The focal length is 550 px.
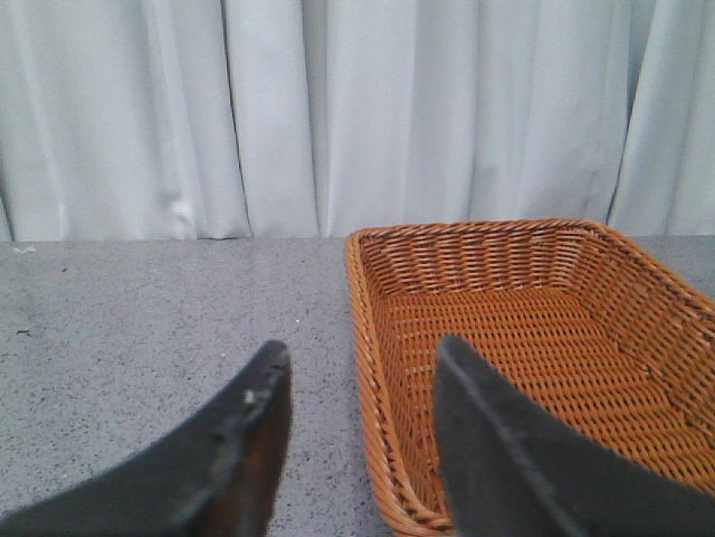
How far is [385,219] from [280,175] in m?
0.137

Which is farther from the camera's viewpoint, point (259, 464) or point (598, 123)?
point (598, 123)

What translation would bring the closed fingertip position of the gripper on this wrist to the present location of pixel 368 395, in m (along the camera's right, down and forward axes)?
(0.005, 0.043, 0.166)

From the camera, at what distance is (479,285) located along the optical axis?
1.681 ft

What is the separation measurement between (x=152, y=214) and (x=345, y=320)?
302mm

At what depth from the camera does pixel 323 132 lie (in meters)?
0.622

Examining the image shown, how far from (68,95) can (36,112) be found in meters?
0.042

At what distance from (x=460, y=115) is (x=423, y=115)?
0.139 feet

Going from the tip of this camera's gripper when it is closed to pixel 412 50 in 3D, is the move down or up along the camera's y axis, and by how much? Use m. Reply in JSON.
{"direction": "up", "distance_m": 0.235}

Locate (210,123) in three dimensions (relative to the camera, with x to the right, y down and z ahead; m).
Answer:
(-0.159, -0.132, 0.596)

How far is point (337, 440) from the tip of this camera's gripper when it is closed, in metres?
0.251

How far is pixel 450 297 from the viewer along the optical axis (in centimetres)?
49.9

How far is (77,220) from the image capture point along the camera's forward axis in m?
0.655

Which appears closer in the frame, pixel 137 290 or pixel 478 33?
pixel 137 290

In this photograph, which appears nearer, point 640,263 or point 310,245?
point 640,263

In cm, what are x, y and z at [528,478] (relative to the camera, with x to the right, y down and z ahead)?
(2.1, 2.9, 6.9)

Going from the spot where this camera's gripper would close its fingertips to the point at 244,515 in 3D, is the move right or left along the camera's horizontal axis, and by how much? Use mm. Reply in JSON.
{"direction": "left", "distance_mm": 17}

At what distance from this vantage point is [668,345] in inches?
15.07

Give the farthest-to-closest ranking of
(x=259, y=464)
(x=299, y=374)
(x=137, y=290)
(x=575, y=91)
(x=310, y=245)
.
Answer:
(x=310, y=245)
(x=575, y=91)
(x=137, y=290)
(x=299, y=374)
(x=259, y=464)

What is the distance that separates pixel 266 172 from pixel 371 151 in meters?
0.122

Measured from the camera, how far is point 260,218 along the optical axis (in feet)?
2.151

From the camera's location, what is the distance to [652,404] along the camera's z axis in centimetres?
36.2

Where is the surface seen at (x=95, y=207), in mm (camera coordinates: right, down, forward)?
(-307, -45, 648)

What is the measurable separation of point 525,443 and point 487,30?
23.38 inches

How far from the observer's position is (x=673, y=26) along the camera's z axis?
0.571 m

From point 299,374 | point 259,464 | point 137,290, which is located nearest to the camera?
point 259,464

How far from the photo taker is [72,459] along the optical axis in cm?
33.8
